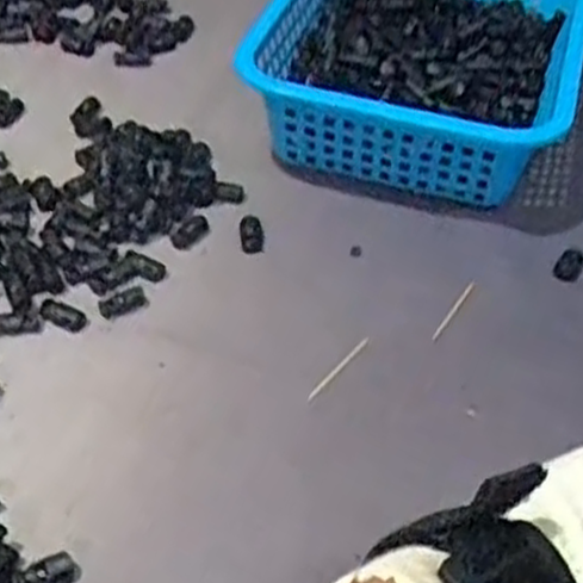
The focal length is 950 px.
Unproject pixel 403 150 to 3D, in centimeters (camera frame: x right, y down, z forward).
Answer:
(7.4, -9.2, 63.3)

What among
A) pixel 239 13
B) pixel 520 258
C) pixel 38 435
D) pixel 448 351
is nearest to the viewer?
pixel 38 435

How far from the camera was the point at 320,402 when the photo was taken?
21.02 inches

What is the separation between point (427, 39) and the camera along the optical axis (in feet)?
2.293

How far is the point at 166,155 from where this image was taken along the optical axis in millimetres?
653

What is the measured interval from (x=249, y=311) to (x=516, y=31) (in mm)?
334

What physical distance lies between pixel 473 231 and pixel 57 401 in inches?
11.35

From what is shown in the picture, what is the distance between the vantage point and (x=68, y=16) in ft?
2.664

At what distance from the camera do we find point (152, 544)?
0.454 metres

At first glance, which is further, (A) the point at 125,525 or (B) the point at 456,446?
(B) the point at 456,446

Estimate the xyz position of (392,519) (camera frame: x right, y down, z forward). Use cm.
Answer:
(5.2, 11.7, 48.1)

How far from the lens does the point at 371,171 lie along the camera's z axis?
25.93 inches

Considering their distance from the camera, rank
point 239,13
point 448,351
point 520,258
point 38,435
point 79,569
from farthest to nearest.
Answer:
point 239,13 > point 520,258 > point 448,351 > point 38,435 > point 79,569

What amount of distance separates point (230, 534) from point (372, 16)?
0.424 m

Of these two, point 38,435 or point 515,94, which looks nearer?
point 38,435

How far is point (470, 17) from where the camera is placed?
2.374 feet

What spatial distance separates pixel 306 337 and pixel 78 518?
0.176 m

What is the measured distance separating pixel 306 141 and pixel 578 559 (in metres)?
0.443

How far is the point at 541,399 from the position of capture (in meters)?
0.551

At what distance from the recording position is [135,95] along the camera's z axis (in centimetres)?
74.3

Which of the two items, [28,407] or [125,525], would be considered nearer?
[125,525]

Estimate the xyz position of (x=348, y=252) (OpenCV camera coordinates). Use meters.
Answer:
(0.037, -0.025, 0.620)

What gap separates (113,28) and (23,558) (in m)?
0.485
